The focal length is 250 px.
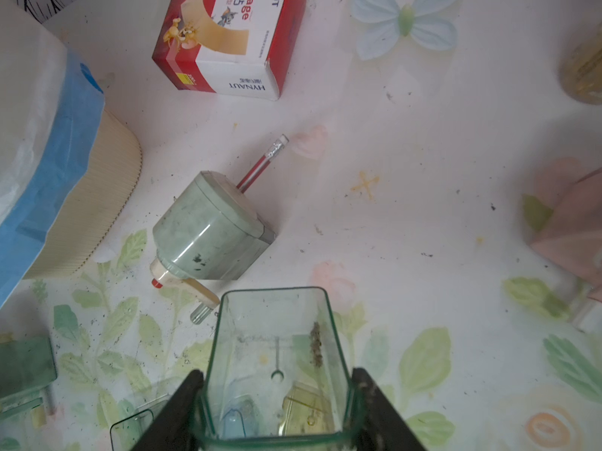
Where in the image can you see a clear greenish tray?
[234,331]

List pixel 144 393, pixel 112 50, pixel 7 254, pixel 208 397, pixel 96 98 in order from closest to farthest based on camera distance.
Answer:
pixel 208 397 < pixel 7 254 < pixel 96 98 < pixel 144 393 < pixel 112 50

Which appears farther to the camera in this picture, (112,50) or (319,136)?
(112,50)

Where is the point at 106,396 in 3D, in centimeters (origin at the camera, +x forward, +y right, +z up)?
(24.1, -20.6, -16.9)

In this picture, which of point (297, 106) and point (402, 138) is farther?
point (297, 106)

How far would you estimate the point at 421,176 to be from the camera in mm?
230

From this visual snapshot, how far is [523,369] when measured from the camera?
19.4cm

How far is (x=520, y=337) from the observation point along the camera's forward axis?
198 millimetres

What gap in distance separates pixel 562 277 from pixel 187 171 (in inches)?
13.18

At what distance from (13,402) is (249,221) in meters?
0.297

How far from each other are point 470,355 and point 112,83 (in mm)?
476

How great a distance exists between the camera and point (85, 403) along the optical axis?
243 millimetres

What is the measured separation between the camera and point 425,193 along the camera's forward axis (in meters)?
0.227

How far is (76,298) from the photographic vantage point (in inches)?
10.58

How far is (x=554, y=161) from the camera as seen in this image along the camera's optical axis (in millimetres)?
216

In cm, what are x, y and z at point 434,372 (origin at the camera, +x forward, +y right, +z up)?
(20.1, 10.1, -10.6)

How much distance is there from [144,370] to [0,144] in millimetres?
214

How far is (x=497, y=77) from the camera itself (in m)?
0.236
